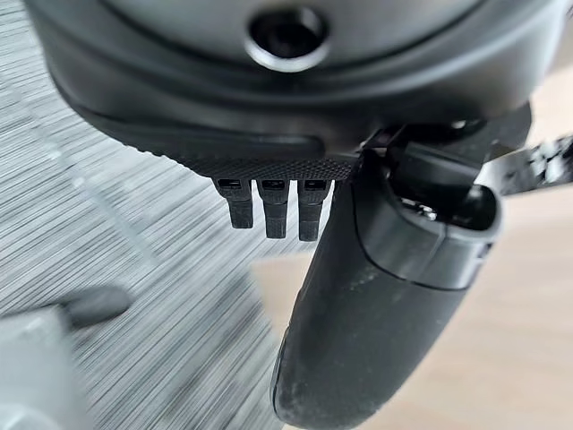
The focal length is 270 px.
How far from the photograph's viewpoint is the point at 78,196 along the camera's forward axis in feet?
1.641

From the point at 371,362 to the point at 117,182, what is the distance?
61.1 centimetres

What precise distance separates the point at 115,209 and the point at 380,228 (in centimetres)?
60.3

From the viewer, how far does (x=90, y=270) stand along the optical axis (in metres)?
0.498

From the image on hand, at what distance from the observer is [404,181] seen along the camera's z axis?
65 mm

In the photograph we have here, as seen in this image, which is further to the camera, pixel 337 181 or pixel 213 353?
pixel 213 353

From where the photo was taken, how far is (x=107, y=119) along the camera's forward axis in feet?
0.186

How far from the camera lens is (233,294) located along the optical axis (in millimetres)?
658

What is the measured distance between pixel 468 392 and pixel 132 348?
1.872 ft

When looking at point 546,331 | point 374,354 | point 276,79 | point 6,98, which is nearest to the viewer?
point 276,79

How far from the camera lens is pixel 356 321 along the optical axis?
0.075 m

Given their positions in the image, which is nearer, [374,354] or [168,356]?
[374,354]

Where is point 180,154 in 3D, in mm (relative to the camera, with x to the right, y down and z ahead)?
(-29, -17, 66)

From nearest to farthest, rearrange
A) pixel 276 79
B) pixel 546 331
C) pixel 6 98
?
pixel 276 79 → pixel 546 331 → pixel 6 98

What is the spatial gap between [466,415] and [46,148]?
802 millimetres

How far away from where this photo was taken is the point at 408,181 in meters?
0.065

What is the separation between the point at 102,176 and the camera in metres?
0.528

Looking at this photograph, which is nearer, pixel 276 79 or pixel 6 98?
pixel 276 79

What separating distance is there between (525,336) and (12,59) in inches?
34.36

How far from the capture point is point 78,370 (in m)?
0.470

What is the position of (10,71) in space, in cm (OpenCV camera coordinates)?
(-50.2, -27.1, 46.2)

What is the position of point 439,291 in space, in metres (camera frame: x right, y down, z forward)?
(0.035, 0.016, 0.067)

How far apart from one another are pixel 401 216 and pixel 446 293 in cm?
2.4
